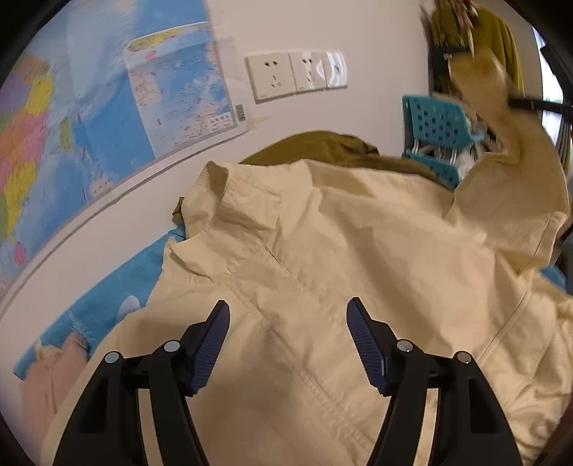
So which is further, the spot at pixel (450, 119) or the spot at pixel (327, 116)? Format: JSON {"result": "spot at pixel (450, 119)"}
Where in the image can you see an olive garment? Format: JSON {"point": [322, 143]}
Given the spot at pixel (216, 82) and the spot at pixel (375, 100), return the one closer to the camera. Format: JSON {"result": "spot at pixel (216, 82)"}
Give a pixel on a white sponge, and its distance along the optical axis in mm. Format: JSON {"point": null, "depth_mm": null}
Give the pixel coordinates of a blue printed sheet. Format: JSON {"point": [107, 298]}
